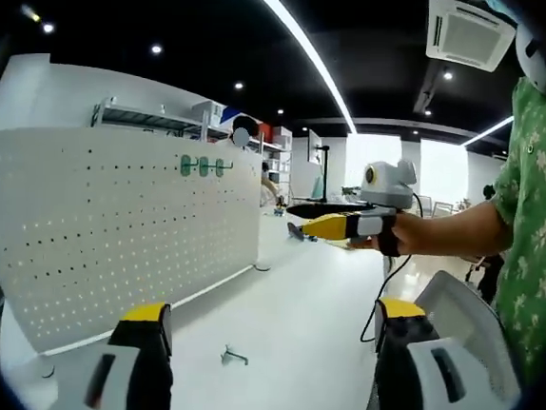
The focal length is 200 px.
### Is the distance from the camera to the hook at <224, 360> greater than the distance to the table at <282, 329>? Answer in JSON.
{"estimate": false}

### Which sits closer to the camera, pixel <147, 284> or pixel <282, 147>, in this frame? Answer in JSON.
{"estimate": "pixel <147, 284>"}

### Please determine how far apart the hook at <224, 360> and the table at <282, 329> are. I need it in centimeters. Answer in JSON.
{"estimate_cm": 13.8}

